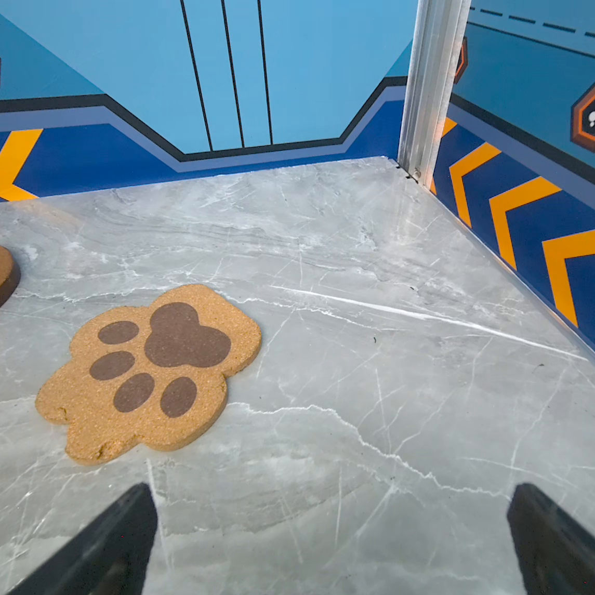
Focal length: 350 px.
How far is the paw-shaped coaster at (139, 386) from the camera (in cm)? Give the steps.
Physical size ≈ 12.6 cm
Edges: (87, 464), (205, 287)
Size in the image = √((205 − 87)² + (464 − 287)²) = 213 px
Depth = focal length × physical size ÷ size in the image = 350 × 12.6 ÷ 213 = 20.7 cm
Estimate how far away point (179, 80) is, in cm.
36.6
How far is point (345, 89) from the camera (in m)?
0.427
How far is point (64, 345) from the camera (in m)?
0.232
